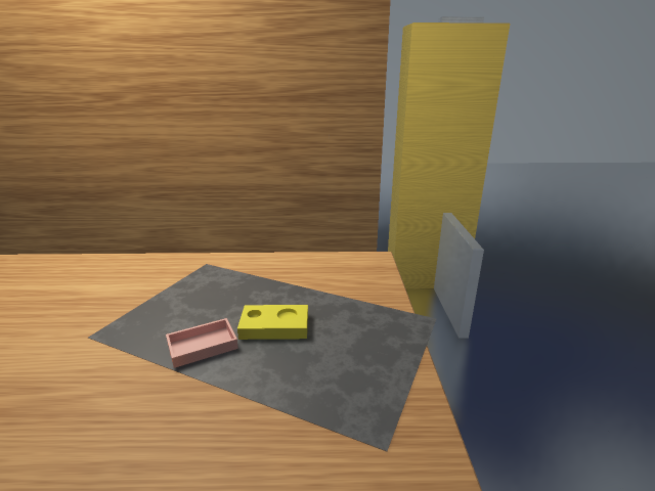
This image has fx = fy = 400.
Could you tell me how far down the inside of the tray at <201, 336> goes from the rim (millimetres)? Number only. 13
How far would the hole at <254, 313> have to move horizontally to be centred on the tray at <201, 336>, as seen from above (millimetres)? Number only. 78
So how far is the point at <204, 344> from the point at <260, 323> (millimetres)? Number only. 77
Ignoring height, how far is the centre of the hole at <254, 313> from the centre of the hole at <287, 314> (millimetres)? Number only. 46
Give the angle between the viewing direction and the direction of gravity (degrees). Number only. 66
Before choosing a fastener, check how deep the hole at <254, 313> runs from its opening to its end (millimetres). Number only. 8
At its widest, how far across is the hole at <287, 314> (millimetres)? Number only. 29
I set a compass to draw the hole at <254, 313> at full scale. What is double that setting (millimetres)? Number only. 20
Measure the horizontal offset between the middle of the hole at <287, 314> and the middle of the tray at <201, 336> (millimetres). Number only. 118
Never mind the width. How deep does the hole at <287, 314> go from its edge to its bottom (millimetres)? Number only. 6
